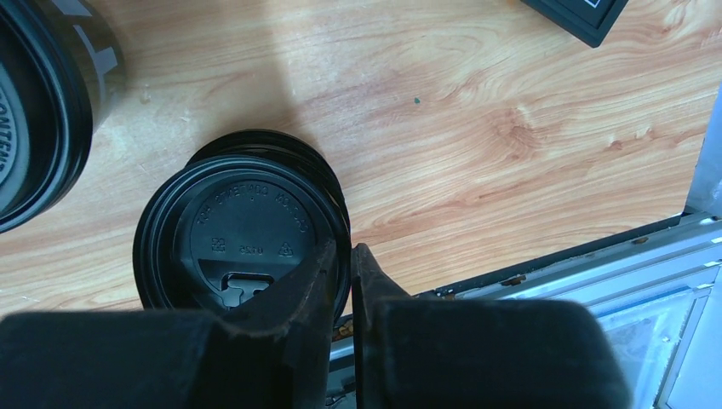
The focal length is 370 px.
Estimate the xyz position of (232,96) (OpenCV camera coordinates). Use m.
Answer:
(-0.067, -0.057, 0.196)

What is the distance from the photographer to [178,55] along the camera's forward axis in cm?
18.2

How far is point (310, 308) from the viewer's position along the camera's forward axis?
0.091 meters

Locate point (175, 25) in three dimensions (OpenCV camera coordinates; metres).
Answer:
(-0.088, -0.086, 0.176)

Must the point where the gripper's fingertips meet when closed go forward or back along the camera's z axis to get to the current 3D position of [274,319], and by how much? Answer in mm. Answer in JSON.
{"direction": "back", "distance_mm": 78}

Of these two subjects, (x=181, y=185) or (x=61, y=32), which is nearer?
(x=61, y=32)

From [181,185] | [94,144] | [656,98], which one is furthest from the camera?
[656,98]

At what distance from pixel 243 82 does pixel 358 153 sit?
0.077m

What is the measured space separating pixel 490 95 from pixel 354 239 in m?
0.128

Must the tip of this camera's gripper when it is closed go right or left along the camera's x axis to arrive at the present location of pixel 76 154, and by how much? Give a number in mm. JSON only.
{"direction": "left", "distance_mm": 77}

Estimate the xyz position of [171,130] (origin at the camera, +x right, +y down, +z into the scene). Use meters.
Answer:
(-0.101, -0.039, 0.197)

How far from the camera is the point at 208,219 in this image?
0.156 meters

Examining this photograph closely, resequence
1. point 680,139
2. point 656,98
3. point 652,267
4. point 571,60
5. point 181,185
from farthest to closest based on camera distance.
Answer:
point 652,267
point 680,139
point 656,98
point 571,60
point 181,185

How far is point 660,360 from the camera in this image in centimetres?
41.2

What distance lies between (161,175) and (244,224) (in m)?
0.084

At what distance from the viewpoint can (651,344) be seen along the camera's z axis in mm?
396

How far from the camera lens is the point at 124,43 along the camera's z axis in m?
0.175

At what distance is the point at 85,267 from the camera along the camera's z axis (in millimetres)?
222

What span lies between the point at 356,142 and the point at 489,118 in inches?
3.45

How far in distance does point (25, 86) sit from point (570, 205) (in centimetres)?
31.6

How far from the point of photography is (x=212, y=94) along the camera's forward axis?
0.193 metres

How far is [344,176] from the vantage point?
0.231 m

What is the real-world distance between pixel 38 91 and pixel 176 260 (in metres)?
0.088

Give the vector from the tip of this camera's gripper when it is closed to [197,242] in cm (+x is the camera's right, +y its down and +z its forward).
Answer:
(-6.4, -0.1, 1.0)

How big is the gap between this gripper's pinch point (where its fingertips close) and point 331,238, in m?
0.006

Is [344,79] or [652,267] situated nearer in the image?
[344,79]

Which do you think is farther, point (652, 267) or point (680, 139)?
point (652, 267)
